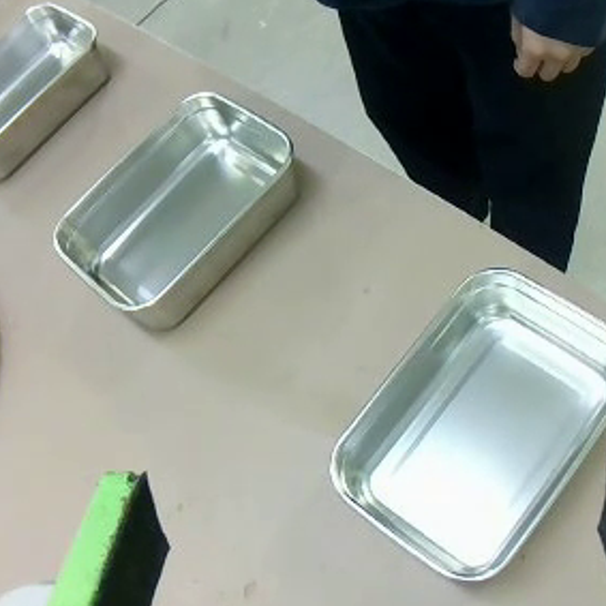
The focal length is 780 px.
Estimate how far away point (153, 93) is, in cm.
69.5
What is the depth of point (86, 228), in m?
0.60
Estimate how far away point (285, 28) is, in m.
1.97
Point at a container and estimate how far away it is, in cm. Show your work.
Location: (476, 431)
Edges: (396, 538), (571, 305)
Size in the image = √((571 - 396)² + (538 - 305)²) = 291 px
Real size ≈ 18.4 cm
Depth = focal length × real size / size in the image = 780 × 18.4 / 291 = 49.3 cm
